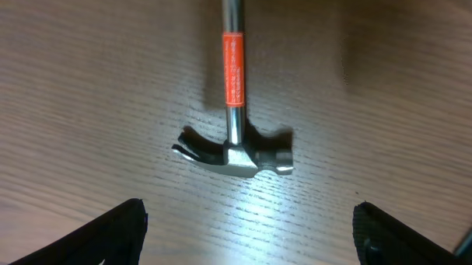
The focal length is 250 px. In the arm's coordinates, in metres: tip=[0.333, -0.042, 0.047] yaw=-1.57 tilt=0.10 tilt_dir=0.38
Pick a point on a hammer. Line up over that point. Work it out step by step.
Hammer: pixel (249, 153)
Spot straight below the gripper: (252, 160)
Gap right in the image ≈ -0.001 m
Gap up in the image ≈ 0.003 m
Image right, in the arm's axes = (cos(yaw), sin(yaw)) = (cos(-1.57), sin(-1.57)) = (0.001, -1.000)
Image up, in the arm's axes = (-sin(yaw), cos(yaw)) = (1.000, 0.001)
Move = gap right * image right + gap up * image up = -0.001 * (0.001, -1.000) + 0.003 * (1.000, 0.001) = (0.003, 0.001) m
Goal = tip + move = (0.333, -0.042) + (0.003, 0.001) = (0.336, -0.041) m
Distance to move = sqrt(0.003^2 + 0.001^2) = 0.003 m
Lined up to begin with (within 0.02 m)? 0.003 < 0.02, so yes
